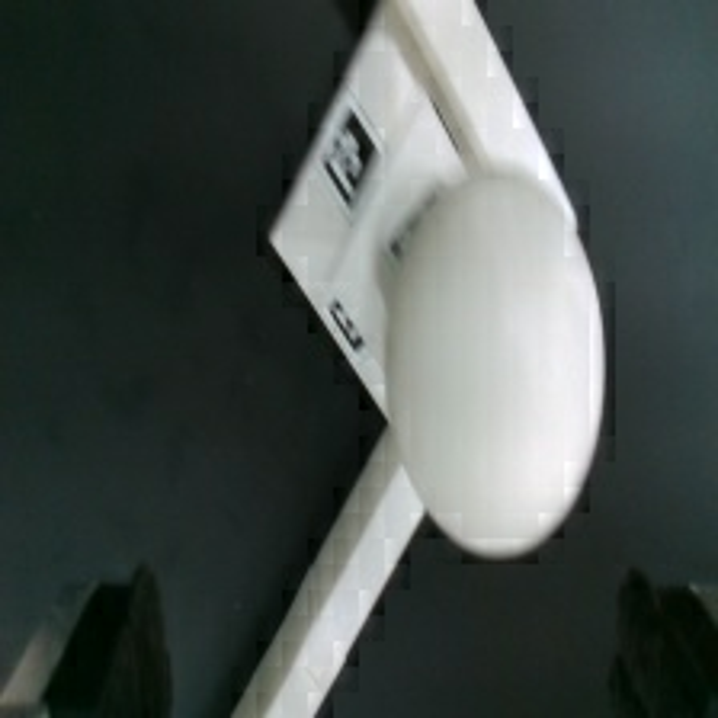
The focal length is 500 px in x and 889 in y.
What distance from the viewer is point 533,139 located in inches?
9.39

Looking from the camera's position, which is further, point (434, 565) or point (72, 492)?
point (434, 565)

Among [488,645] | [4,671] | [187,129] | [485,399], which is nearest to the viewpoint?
[485,399]

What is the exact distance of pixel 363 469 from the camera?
28.4cm

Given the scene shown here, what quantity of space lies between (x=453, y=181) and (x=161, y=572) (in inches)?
7.59

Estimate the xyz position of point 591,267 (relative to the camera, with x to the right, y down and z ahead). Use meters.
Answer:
(0.129, -0.027, 0.289)

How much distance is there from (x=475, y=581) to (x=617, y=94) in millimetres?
176

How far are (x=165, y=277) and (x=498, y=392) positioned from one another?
6.94 inches

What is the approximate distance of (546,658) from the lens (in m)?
0.335

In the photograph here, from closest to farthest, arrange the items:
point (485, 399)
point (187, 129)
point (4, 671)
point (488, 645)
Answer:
point (485, 399) → point (187, 129) → point (4, 671) → point (488, 645)

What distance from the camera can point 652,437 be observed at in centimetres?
31.8

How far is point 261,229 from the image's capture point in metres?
0.251

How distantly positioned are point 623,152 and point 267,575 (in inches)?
9.36

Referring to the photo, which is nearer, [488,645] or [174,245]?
[174,245]

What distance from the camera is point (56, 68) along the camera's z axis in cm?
22.3

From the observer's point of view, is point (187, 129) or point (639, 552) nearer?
point (187, 129)

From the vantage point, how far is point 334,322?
10.06 inches

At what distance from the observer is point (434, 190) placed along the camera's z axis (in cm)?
19.9

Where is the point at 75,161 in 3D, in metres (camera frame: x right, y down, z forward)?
(-0.131, -0.049, 0.231)

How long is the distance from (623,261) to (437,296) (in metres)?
0.202

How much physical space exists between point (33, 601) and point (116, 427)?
0.232 feet

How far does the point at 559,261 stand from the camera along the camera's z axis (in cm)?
13.6

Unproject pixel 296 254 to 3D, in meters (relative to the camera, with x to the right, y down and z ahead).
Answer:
(-0.033, -0.027, 0.245)
